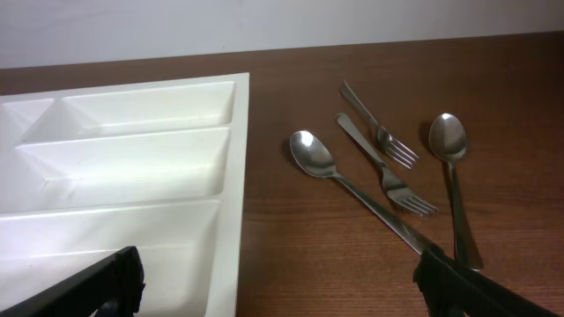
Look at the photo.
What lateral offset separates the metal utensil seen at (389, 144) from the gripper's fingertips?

right 0.129 m

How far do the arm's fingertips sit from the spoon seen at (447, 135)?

0.310 m

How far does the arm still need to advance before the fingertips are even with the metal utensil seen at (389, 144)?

0.245 m

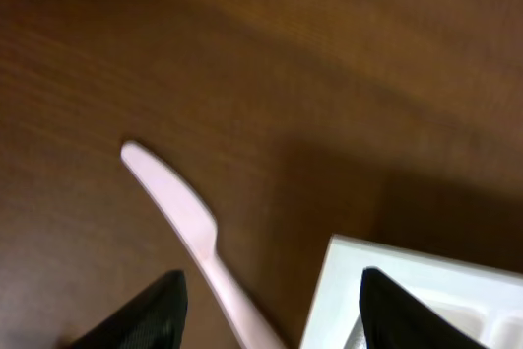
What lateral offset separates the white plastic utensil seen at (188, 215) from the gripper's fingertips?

left 0.053 m

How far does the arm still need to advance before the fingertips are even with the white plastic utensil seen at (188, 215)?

0.094 m

